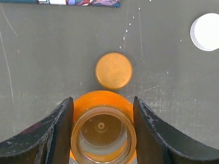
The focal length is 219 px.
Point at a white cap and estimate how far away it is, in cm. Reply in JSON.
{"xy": [210, 31], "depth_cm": 23.6}
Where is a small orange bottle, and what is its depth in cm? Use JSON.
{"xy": [102, 140], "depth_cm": 15.1}
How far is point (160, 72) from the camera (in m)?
0.24
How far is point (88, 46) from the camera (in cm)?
24.0
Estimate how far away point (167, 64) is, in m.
0.24
